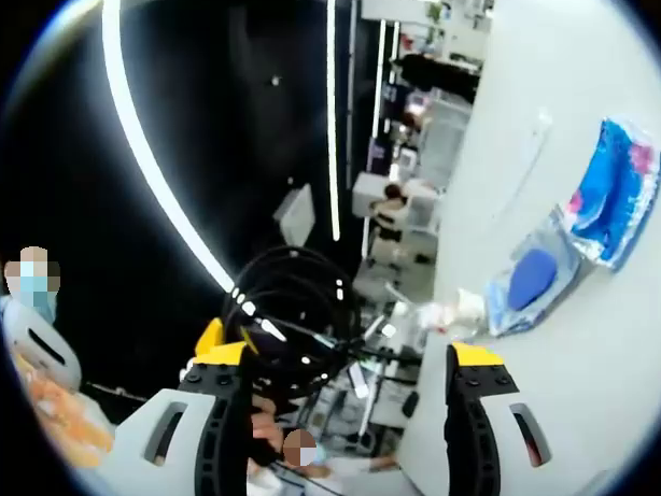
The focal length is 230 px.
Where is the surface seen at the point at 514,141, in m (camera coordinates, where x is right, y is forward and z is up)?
(0.377, 0.319, 0.221)

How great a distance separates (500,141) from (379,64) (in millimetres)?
5703

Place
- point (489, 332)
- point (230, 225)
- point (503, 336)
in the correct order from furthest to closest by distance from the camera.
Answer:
point (230, 225), point (489, 332), point (503, 336)

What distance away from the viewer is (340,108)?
12.663 feet

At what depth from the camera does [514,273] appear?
26.2 centimetres

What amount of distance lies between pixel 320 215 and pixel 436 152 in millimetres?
3620

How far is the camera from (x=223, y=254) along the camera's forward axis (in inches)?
108.76

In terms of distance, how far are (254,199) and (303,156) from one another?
1.143 metres

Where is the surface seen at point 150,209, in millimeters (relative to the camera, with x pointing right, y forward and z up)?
(-1835, 1751, 377)

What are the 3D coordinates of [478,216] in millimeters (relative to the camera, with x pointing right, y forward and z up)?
(394, 513, 83)

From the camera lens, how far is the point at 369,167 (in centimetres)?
357.5

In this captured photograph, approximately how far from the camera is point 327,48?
2.777m

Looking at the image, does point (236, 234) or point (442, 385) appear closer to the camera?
point (442, 385)

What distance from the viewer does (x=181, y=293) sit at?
7.627 feet

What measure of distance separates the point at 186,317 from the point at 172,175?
1.758m

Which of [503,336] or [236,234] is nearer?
[503,336]

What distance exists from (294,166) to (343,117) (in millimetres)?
1702

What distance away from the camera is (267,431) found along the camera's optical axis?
0.170 meters

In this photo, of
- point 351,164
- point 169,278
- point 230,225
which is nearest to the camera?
point 169,278

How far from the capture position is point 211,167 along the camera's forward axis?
2204 millimetres

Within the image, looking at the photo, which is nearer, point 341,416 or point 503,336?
point 503,336

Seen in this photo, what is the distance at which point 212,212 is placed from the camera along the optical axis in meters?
2.436

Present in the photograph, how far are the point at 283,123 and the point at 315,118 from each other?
78.2cm
